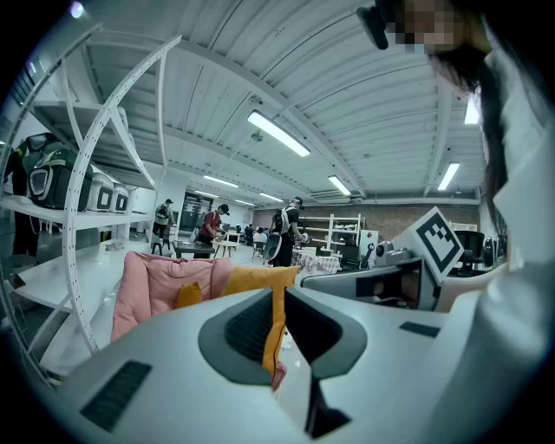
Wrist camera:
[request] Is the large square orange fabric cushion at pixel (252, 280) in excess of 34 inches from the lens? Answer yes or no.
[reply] no
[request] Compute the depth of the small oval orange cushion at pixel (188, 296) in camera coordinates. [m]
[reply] 0.492 meters
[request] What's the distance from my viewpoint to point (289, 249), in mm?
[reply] 2116 millimeters
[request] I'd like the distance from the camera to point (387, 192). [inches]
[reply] 138.5 inches
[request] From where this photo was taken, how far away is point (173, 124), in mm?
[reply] 1899 millimeters
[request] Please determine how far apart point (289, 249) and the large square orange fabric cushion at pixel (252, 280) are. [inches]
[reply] 64.5 inches
